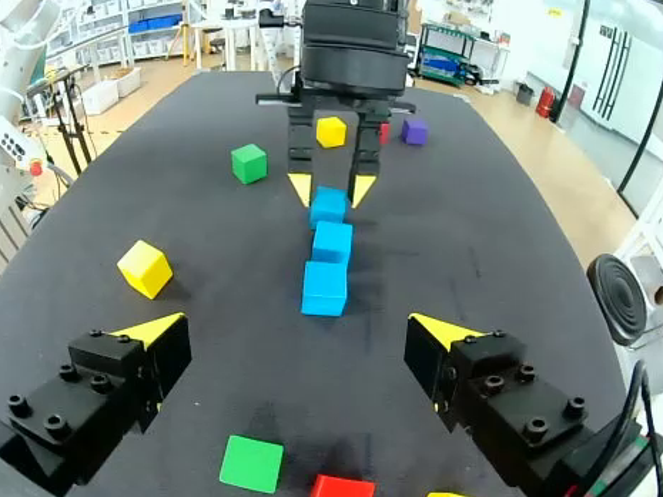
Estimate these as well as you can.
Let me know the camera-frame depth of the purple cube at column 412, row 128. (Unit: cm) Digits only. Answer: 41.1
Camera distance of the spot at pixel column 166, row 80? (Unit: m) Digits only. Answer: 2.601
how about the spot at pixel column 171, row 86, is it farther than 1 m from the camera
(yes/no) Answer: Yes.
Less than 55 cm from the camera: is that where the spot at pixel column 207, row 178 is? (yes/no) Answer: Yes.
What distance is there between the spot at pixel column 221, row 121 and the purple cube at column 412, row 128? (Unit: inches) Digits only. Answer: 11.7
